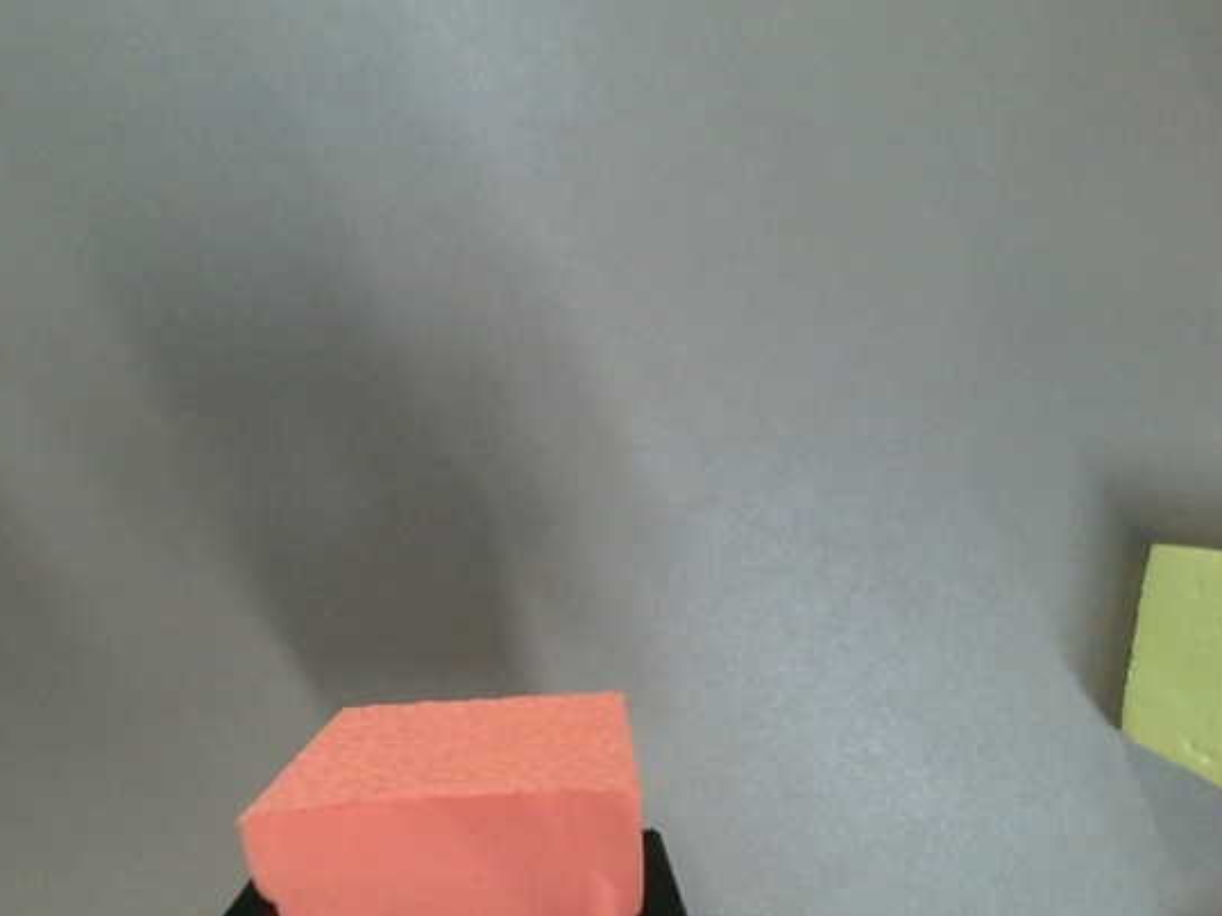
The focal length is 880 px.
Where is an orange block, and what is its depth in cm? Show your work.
Location: (445, 860)
Edges: (259, 891), (640, 891)
Apparent size = 640 − 259 = 381 px
Actual size ≈ 5.7 cm
Depth = focal length × actual size ÷ apparent size = 880 × 5.7 ÷ 381 = 13.2 cm
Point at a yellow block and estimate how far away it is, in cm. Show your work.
Location: (1186, 701)
Edges: (1185, 547), (1185, 767)
Apparent size = 767 − 547 = 220 px
Actual size ≈ 6.0 cm
Depth = focal length × actual size ÷ apparent size = 880 × 6.0 ÷ 220 = 24.0 cm
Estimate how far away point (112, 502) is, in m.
0.285
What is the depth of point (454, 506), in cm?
27.6
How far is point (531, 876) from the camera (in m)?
0.120
